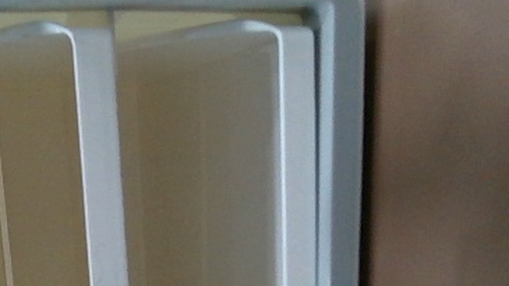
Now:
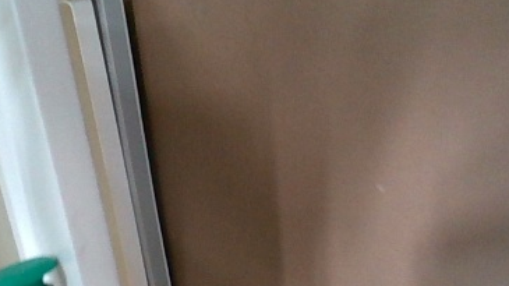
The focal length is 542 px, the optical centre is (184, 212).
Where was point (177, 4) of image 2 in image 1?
[505, 37]
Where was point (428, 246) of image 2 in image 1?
out of view
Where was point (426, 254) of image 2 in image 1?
out of view
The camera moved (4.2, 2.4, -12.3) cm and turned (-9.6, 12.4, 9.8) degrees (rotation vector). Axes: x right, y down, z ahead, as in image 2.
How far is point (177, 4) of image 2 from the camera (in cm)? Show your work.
Same point in image 1: (505, 37)
Lens distortion: small
Corrected for the turn = (505, 37) rotated by (9.6, -12.4, -9.8) degrees = (340, -91)
Shift in x = 340 - 177 = 163 px
Pixels from centre = 340 - 184 = 156 px
Depth = (focal length · move right - pixels from centre · move ahead) / shift = (542 · 4.2 - 156 · (-12.3)) / 163 = (2276.4 - (-1918.8)) / 163 = 4195.2 / 163 = 25.7 cm
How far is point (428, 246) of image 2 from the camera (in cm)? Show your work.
Same point in image 1: out of view, so can't triangulate
Depth by eye ≈ 16.4 cm
